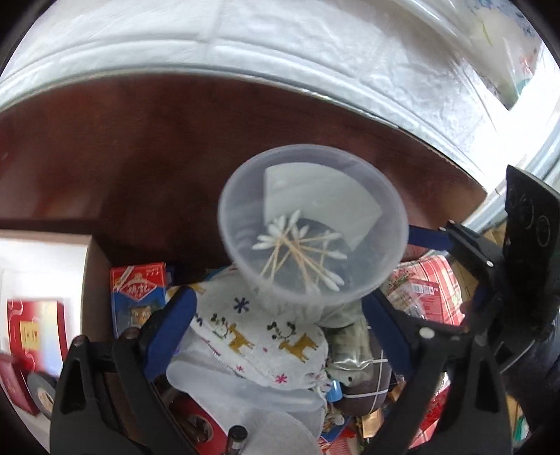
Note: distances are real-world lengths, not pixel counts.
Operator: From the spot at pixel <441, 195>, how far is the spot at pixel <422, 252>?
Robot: 25.5 cm
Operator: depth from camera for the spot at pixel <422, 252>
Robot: 44.7 cm
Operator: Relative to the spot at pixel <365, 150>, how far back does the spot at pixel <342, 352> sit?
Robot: 2.8 cm
